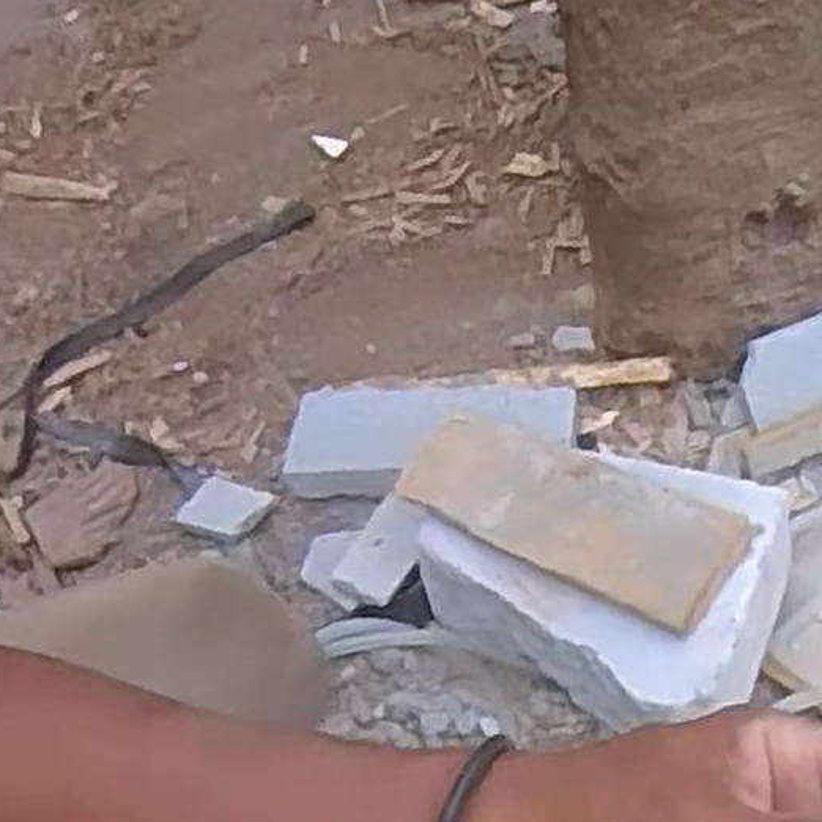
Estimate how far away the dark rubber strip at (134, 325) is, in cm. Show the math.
Endpoints: (13, 476), (316, 210)
Real span ≈ 33.3 cm
Apparent span = √((316 - 13)² + (476 - 210)²) = 403 px
Focal length ≈ 1190 px
Depth = focal length · real span / apparent span = 1190 · 33.3 / 403 = 98.3 cm
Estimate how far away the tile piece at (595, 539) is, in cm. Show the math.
Endpoints: (418, 447), (724, 583)
Real span ≈ 19.1 cm
Apparent span = √((724 - 418)² + (583 - 447)²) = 335 px
Depth = focal length · real span / apparent span = 1190 · 19.1 / 335 = 67.8 cm
